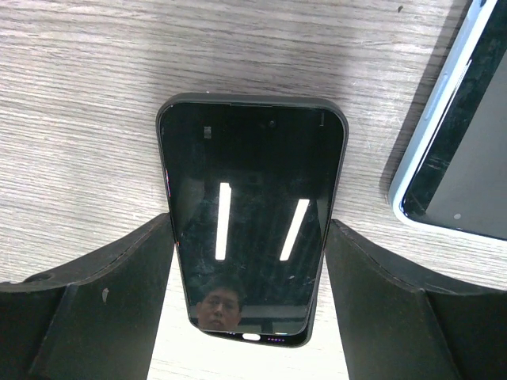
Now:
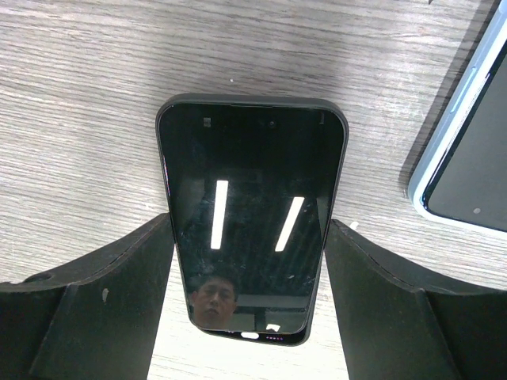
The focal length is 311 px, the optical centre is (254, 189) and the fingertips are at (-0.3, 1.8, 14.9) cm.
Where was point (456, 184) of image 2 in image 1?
[435, 190]
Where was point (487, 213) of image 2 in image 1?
[468, 218]
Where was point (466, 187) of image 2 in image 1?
[445, 192]
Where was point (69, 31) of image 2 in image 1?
[48, 49]
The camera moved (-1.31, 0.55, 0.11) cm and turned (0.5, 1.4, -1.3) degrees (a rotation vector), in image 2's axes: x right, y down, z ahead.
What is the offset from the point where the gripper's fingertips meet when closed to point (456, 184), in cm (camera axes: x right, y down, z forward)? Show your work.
Same point in image 1: (435, 190)
Lens distortion: small
Corrected for the turn = (435, 190) rotated by (-0.5, -1.4, 1.3) degrees = (425, 197)
Disparity in x = 425 - 456 = -31 px
Pixels from centre = 425 - 254 = 171 px
Depth = (focal length * move right - pixels from centre * move ahead) / disparity = (311 * (-1.31) - 171 * 0.11) / (-31) = (-407.41 - 18.81) / (-31) = -426.22 / (-31) = 13.7 cm
Right of the camera = (x - centre x) * depth / focal length = (456 - 254) * 13.7 / 311 = 8.9 cm
Down from the camera = (y - centre y) * depth / focal length = (184 - 189) * 13.7 / 311 = -0.2 cm
From the fingertips = (right, down, depth) - fingertips = (8.9, -0.2, 13.7) - (-0.3, 1.8, 14.9) = (9.2, -2.0, -1.2) cm
Between the fingers? no
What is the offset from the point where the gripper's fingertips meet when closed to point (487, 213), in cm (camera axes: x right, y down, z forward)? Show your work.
Same point in image 1: (468, 218)
Lens distortion: small
Corrected for the turn = (468, 218) rotated by (-0.5, -1.4, 1.3) degrees = (456, 225)
Disparity in x = 456 - 487 = -31 px
Pixels from centre = 456 - 254 = 202 px
Depth = (focal length * move right - pixels from centre * move ahead) / disparity = (311 * (-1.31) - 202 * 0.11) / (-31) = (-407.41 - 22.22) / (-31) = -429.63 / (-31) = 13.9 cm
Right of the camera ~ 10.6 cm
Down from the camera ~ 1.1 cm
From the fingertips = (right, down, depth) - fingertips = (10.6, 1.1, 13.9) - (-0.3, 1.8, 14.9) = (10.9, -0.7, -1.0) cm
Between the fingers? no
